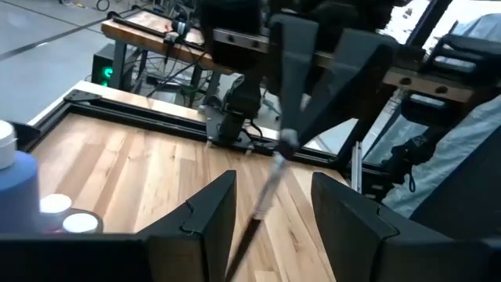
- what's the side-to-side gap from the fingers to the tall blue bottle seen at x=19, y=198
Give it in inches.
- 6.8 in left
- To point directly at the tall blue bottle seen at x=19, y=198, which way does the arm need to shift in the wrist camera view, upward or downward?
- Down
- Would a 1 in advance of the TCP along its approach vector fall short of the tall blue bottle seen at x=19, y=198? True or false?
- True
